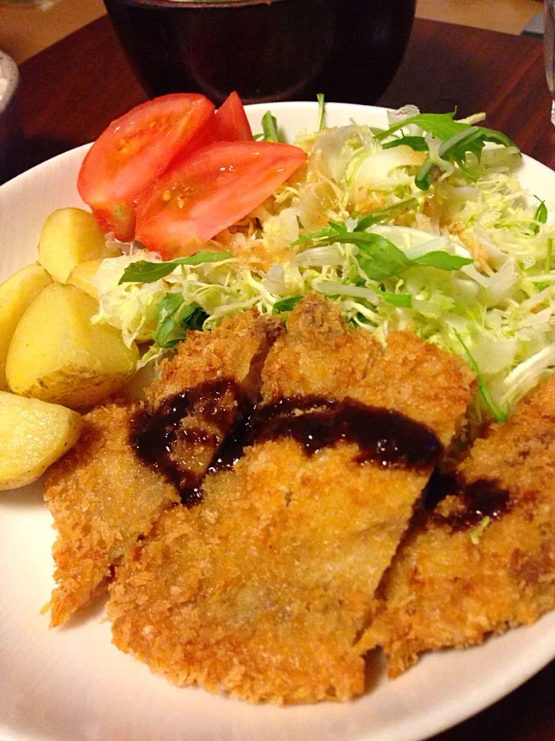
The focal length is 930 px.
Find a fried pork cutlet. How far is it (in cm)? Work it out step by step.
Location: (293, 521)
Edges: (191, 681), (410, 336)
Size in the image = sqrt((410 - 191)^2 + (681 - 336)^2) = 409 px
True size ≈ 11.6 cm
Depth = focal length * true size / size in the image = 930 * 11.6 / 409 = 26.4 cm
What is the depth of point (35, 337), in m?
0.31
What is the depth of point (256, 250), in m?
0.34
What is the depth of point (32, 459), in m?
0.28
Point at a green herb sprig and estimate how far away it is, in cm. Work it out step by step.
Location: (382, 252)
Edges: (297, 240), (469, 263)
Size in the image = sqrt((469 - 297)^2 + (263 - 240)^2) = 174 px
True size ≈ 5.7 cm
Depth = focal length * true size / size in the image = 930 * 5.7 / 174 = 30.5 cm
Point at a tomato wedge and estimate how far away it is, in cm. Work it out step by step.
Location: (211, 192)
Edges: (137, 237), (297, 147)
Size in the image = sqrt((297 - 137)^2 + (237 - 147)^2) = 184 px
True size ≈ 6.7 cm
Depth = focal length * true size / size in the image = 930 * 6.7 / 184 = 33.9 cm
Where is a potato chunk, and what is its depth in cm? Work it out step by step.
Location: (66, 351)
Edges: (20, 322), (122, 385)
Size in the image = sqrt((122 - 20)^2 + (385 - 322)^2) = 120 px
True size ≈ 3.9 cm
Depth = focal length * true size / size in the image = 930 * 3.9 / 120 = 30.2 cm
